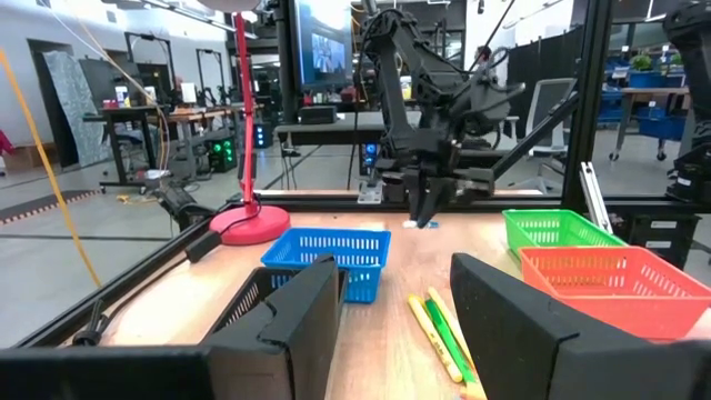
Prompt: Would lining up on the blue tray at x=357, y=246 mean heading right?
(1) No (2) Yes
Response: 1

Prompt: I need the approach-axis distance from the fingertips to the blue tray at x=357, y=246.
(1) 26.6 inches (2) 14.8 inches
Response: 2

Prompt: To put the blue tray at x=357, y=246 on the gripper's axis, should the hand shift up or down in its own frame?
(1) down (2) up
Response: 1

